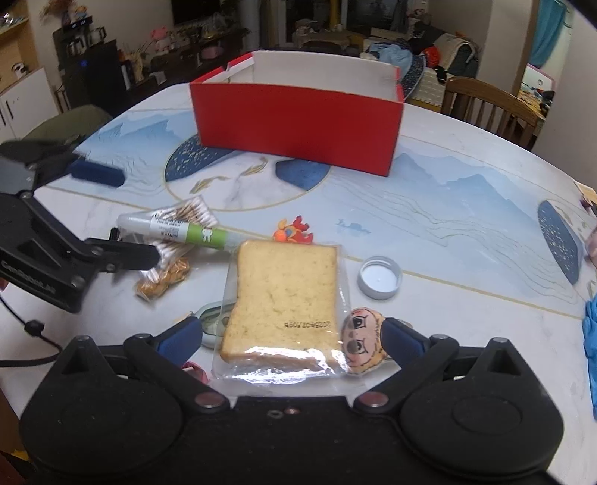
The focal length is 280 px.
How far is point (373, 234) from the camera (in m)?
0.282
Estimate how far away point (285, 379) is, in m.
0.164
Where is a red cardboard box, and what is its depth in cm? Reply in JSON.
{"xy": [326, 108], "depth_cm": 28.9}
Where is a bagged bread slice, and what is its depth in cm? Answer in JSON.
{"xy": [283, 322], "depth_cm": 18.1}
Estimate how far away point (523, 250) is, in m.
0.271
